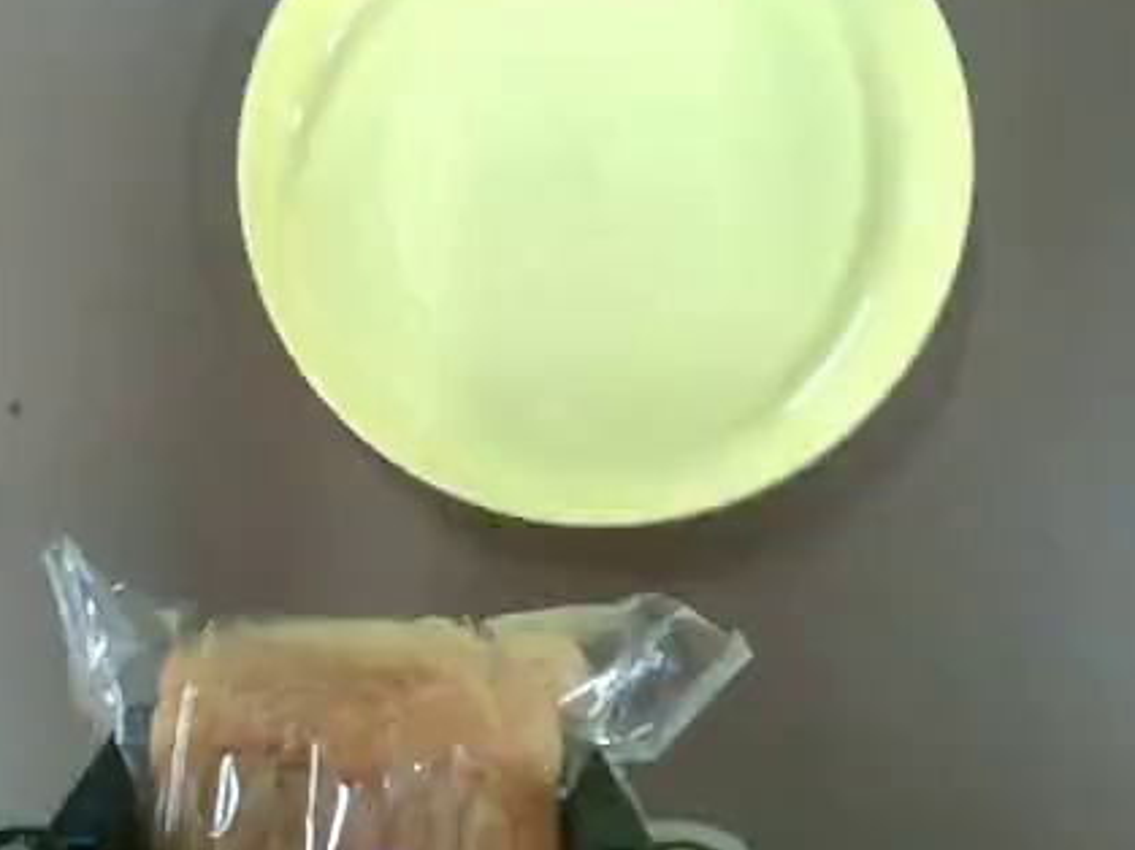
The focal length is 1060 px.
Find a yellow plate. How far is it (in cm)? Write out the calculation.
Pixel: (610, 155)
Edges: (239, 165), (971, 165)
Size in pixels = 971 - 239 = 732 px
Physical size ~ 18.7 cm
Depth = focal length * physical size / size in pixels = 1060 * 18.7 / 732 = 27.1 cm
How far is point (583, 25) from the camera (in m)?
0.282
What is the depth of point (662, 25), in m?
0.280
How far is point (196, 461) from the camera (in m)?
0.294
